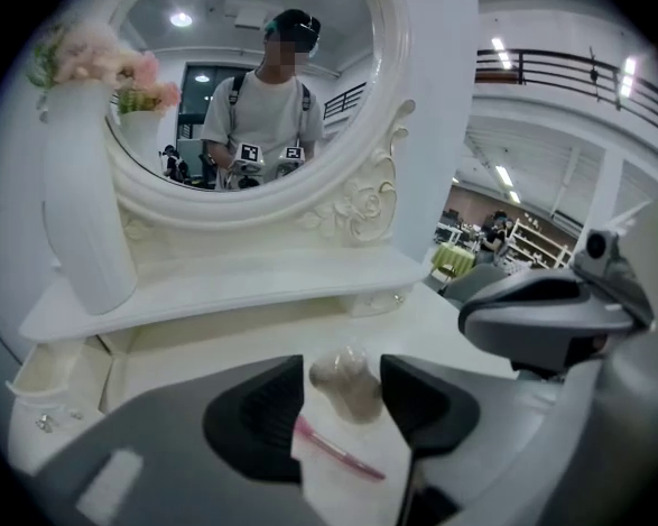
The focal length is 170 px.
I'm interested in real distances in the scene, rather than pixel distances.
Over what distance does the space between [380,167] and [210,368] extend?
0.434 meters

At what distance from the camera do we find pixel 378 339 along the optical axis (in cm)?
27.3

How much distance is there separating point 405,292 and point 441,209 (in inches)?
16.34

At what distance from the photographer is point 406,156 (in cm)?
32.2

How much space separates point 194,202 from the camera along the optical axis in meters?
0.191

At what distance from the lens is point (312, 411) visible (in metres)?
0.158

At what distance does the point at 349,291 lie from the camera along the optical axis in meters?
0.242

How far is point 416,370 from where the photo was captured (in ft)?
0.209

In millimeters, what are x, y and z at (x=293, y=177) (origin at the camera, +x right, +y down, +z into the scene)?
(-57, -135, 252)

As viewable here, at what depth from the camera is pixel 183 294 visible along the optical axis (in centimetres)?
16.6

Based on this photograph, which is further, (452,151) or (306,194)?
(452,151)

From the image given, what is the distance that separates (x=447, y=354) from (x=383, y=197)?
1.115 ft

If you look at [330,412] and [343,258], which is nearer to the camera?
[330,412]

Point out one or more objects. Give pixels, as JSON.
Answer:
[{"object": "oval mirror", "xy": [258, 97]}]

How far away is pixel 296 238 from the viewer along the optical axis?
0.304 m

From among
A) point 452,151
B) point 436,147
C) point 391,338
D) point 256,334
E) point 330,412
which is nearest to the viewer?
point 330,412

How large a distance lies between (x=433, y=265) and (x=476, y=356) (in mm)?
2720

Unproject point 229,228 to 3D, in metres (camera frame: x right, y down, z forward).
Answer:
(-0.149, -0.053, 0.232)
